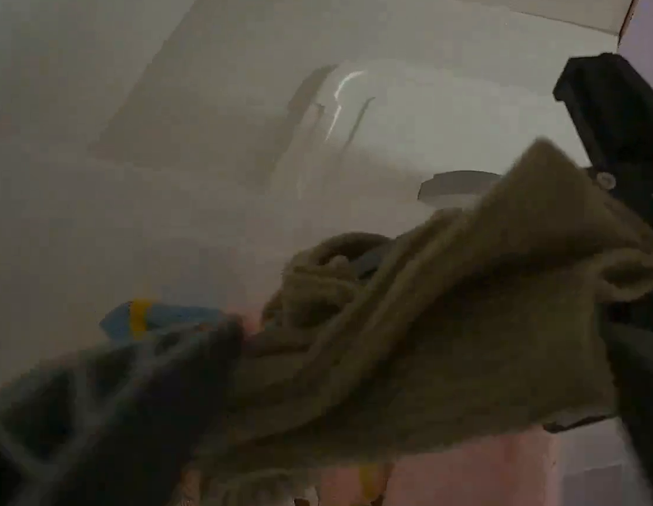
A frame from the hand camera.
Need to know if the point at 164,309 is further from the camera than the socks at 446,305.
Yes
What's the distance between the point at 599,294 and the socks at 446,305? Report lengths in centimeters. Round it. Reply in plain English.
Measured point to point, the point at 599,294 and the socks at 446,305 are 3 cm apart.
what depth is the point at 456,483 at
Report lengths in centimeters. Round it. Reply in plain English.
From the viewpoint of this photo, the point at 456,483 is 37 cm away.
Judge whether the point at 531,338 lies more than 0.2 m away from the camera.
No
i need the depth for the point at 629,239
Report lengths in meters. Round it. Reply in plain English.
The point at 629,239 has a depth from the camera of 0.10 m.
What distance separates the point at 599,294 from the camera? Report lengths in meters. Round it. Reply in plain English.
Looking through the camera, the point at 599,294 is about 0.10 m away.
